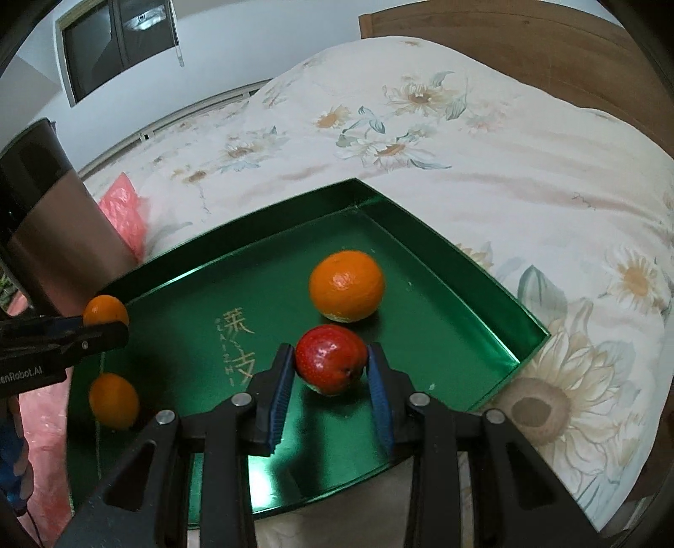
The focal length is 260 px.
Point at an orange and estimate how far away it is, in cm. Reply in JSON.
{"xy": [347, 284], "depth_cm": 13.9}
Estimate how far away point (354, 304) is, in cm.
13.9
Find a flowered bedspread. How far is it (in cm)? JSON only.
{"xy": [415, 138], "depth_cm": 34.4}
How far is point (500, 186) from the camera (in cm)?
23.2
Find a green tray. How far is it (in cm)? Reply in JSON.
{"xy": [214, 307], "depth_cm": 18.8}
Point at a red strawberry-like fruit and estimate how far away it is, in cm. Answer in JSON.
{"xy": [331, 356], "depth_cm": 10.4}
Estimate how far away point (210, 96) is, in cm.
132.2
